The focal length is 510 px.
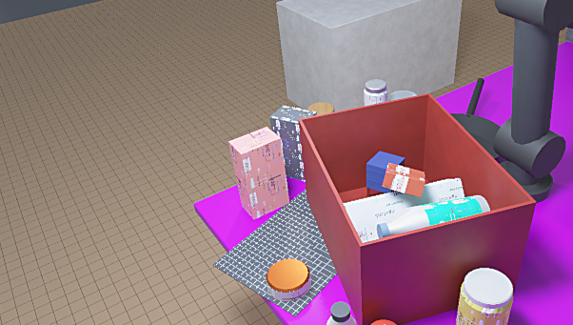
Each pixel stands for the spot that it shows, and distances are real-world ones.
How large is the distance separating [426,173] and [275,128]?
1.243 feet

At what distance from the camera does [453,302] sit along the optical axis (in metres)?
0.89

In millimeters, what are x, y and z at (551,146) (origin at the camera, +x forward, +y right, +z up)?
(1032, 557, 35)

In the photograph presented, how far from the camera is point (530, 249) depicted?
1.00 meters

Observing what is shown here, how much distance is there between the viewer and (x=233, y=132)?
2.81 meters

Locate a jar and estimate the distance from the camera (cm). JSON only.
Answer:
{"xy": [484, 306], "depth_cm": 77.8}

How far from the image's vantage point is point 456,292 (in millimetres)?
871

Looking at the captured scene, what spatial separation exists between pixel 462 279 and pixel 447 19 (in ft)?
7.24

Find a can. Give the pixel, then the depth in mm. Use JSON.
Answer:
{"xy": [288, 280], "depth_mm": 958}

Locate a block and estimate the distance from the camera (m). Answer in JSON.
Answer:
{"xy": [379, 170], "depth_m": 1.083}

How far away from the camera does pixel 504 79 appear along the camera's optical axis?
1.59 meters

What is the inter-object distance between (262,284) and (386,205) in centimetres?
29.3

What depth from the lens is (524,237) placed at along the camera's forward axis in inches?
32.70

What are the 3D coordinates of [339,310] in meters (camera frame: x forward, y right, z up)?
(0.774, 0.081, -0.228)

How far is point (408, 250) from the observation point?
0.78 meters

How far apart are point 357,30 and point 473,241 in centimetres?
182.0

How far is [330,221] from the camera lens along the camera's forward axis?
3.124 ft
